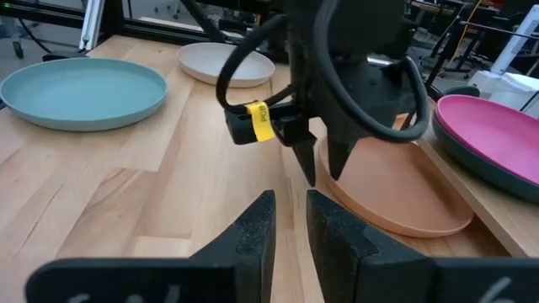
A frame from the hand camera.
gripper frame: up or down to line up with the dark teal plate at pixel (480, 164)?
Move the gripper down.
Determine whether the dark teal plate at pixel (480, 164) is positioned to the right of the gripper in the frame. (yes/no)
yes
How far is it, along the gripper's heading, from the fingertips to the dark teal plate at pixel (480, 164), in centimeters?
16.2 centimetres more.
